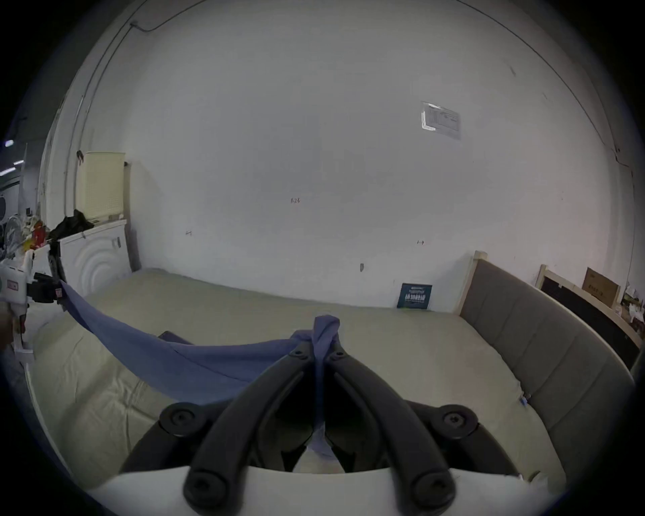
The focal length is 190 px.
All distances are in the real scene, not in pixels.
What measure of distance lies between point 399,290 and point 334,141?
0.78 meters

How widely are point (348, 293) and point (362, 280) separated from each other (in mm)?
95

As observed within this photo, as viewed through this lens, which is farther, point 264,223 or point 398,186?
point 264,223

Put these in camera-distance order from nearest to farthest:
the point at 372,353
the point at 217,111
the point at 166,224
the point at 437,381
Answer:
the point at 437,381
the point at 372,353
the point at 217,111
the point at 166,224

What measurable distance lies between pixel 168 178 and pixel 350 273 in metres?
1.20

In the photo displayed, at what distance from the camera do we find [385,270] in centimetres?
89.4

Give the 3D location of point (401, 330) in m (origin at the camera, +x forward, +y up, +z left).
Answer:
(0.710, -0.298, -0.326)

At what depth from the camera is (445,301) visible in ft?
2.99

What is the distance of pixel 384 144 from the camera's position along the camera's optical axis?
2.386 feet

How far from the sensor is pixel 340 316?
806mm

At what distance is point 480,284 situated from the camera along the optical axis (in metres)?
0.69

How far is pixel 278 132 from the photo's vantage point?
2.433 ft

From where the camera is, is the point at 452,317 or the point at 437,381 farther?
the point at 452,317

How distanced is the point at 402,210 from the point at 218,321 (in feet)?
3.01

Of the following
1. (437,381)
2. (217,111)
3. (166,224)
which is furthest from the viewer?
(166,224)

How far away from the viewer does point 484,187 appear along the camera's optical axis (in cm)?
72.0

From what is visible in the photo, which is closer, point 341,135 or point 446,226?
point 341,135

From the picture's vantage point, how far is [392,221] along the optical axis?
0.83m

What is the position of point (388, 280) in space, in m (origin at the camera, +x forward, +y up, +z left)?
(0.907, -0.108, -0.326)

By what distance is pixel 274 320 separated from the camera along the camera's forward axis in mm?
724

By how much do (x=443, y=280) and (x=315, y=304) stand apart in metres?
0.68

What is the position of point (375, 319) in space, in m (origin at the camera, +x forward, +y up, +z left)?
(0.793, -0.269, -0.232)

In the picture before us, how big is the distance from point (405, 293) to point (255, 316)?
73.4 centimetres
